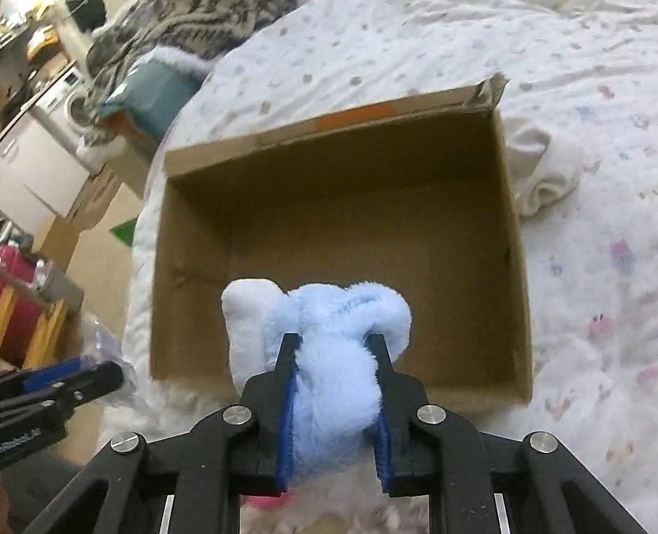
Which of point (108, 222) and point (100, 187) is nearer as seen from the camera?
point (108, 222)

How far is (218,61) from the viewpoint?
2.289 ft

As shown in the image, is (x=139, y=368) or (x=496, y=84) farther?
(x=139, y=368)

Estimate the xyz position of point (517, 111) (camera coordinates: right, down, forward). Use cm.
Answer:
(22.9, -18.8, 37.6)

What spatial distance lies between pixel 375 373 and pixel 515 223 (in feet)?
0.447

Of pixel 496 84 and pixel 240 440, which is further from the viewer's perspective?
pixel 496 84

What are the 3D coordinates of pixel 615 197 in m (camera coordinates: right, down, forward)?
(0.273, -0.064, 0.267)

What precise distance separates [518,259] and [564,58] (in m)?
0.471

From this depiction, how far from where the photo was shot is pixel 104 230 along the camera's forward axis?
1811 mm

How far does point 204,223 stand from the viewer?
0.352 m

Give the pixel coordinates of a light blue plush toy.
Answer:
(332, 341)

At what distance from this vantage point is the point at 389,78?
535 mm

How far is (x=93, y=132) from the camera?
82.5 cm

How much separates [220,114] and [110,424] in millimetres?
505

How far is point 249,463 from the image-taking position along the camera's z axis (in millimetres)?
71

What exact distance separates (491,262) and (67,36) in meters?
3.434

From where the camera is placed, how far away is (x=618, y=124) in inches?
11.80

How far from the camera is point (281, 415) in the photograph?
0.277 feet
